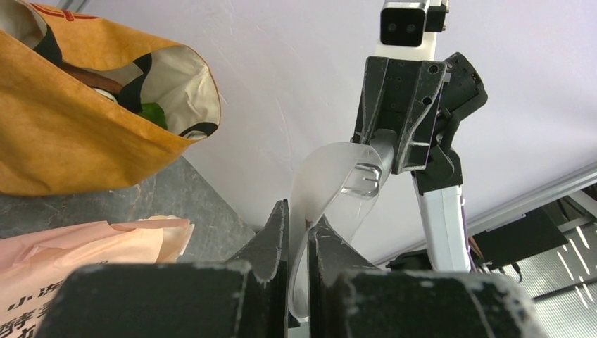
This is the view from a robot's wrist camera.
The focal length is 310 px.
**camera to the spot at pixel <552, 264> distance pls
Answer in cm. Round it. Answer in JSON.**
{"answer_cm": 349}

**Can you tell if the spot at pixel <335, 96> is more than 40 cm away from the camera? Answer in JSON.**
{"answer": true}

**Depth ordering question: the spot at pixel <55, 129> in front of the spot at pixel <194, 60> relative to the camera? Answer in JSON.**
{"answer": true}

**Distance between the spot at pixel <416, 153> and the spot at pixel <335, 96> please
Answer in cm. Round it. Answer in JSON.**
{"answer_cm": 46}

**Does the spot at pixel <416, 153> fall at a range of less than 60 cm from the camera? Answer in JSON.**
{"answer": true}

**Judge whether the spot at pixel <200, 44> lies more than 130 cm away from the camera. Answer in JSON.**
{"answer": false}

**From the camera's point of view, is the spot at pixel <44, 31> more than 10 cm away? Answer in JSON.**
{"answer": true}

